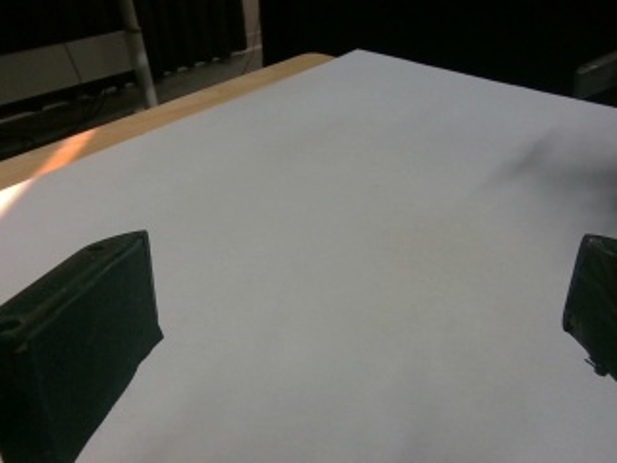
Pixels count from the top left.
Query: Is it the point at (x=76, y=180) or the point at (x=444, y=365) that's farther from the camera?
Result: point at (x=76, y=180)
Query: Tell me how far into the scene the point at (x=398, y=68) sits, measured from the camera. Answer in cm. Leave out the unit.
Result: 59.8
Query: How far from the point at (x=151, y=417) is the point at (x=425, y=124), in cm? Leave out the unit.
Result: 39.0
